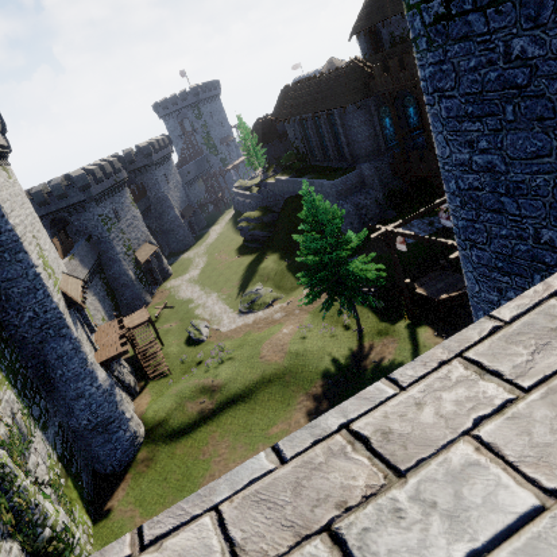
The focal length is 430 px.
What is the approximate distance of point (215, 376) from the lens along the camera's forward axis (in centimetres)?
3076

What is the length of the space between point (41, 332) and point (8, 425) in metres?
7.43

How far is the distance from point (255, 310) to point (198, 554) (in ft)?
129

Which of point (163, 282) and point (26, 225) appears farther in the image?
point (163, 282)

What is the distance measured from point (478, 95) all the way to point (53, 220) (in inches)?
1925

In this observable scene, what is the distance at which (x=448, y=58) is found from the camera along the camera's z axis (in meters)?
8.86

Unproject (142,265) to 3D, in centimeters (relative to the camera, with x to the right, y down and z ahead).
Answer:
(-1670, -173, 5092)

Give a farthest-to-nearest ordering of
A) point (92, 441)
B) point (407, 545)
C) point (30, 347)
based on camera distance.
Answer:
1. point (92, 441)
2. point (30, 347)
3. point (407, 545)

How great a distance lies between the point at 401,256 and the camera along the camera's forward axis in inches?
1397

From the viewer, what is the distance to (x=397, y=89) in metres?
37.2

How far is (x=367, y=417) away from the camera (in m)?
1.17

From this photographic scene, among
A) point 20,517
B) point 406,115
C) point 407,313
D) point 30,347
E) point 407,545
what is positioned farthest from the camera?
point 406,115

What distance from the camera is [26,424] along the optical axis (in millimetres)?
19000

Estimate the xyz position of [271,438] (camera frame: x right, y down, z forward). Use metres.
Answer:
(-0.53, 9.05, 25.29)

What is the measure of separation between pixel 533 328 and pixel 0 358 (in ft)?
79.8

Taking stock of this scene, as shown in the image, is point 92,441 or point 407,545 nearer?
point 407,545

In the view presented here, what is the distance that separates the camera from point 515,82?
796 cm

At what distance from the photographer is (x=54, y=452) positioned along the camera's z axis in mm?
21968

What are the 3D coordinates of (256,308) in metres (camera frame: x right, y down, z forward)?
(-2.20, 2.64, 40.40)

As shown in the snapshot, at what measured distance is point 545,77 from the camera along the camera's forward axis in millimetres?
7495

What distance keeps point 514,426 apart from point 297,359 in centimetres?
2941

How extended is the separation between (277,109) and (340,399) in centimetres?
4678

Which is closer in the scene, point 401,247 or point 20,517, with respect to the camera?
point 20,517
